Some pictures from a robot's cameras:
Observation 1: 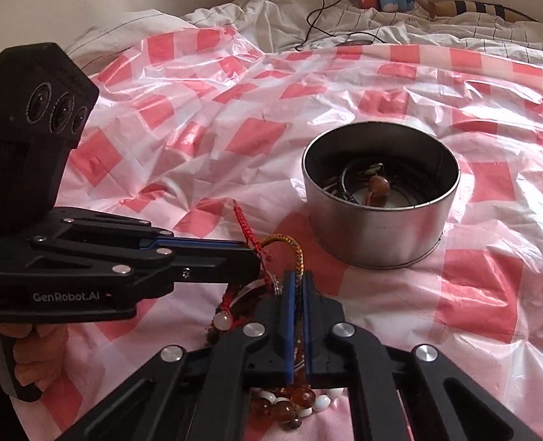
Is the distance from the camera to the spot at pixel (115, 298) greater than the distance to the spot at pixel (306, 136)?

nope

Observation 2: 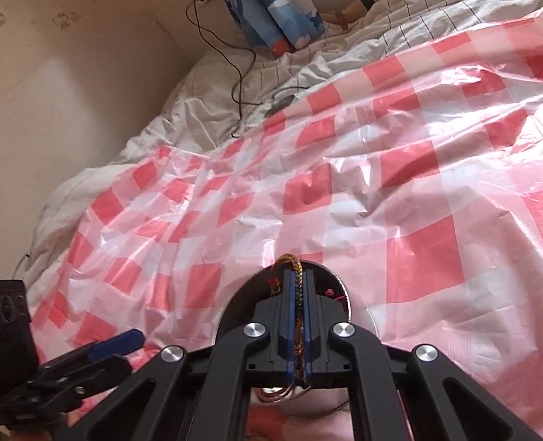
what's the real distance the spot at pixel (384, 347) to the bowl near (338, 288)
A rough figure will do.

around 0.07m

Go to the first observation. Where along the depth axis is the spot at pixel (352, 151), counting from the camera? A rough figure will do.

around 0.19m

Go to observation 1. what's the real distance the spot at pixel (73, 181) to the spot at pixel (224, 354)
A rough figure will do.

around 0.31m

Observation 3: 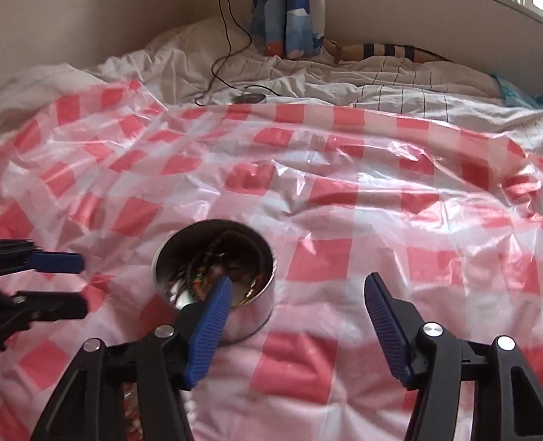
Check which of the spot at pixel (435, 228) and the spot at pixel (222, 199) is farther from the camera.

the spot at pixel (222, 199)

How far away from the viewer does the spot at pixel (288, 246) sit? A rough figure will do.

around 0.27m

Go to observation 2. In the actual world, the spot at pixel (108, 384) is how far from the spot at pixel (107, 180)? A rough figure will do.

around 0.43m

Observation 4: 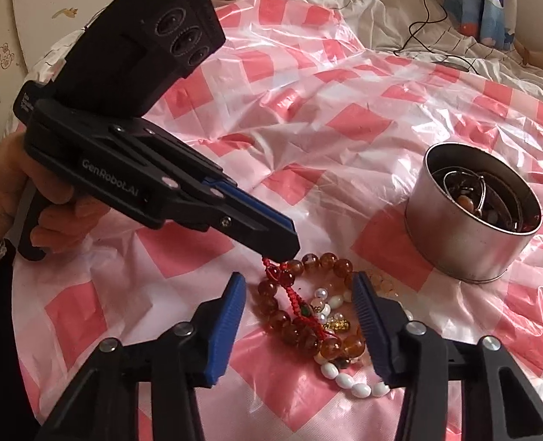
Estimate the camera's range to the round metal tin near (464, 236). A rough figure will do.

around 0.12m

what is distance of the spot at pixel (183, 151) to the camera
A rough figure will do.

around 0.16m

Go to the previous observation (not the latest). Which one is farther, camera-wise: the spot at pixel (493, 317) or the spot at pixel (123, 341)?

the spot at pixel (123, 341)

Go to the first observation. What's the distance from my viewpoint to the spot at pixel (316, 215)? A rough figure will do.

around 0.16m

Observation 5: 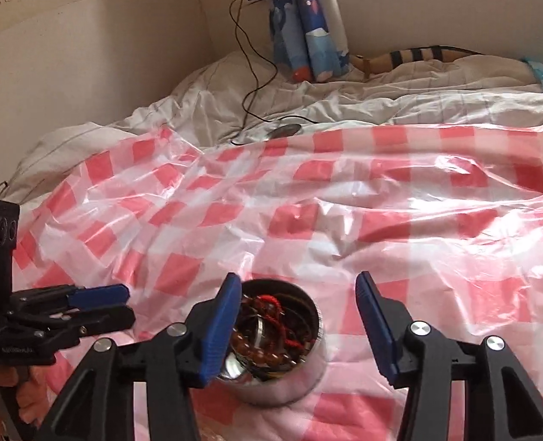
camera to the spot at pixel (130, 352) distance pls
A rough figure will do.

around 0.07m

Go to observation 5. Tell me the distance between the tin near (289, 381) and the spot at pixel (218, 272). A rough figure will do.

around 0.16m

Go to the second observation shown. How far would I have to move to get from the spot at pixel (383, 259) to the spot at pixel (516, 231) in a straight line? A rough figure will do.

around 0.10m

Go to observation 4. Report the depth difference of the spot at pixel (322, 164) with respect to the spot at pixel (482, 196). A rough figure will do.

around 0.10m

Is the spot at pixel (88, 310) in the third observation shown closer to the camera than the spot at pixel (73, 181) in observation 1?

yep

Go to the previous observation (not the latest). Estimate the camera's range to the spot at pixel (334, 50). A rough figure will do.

around 0.43m

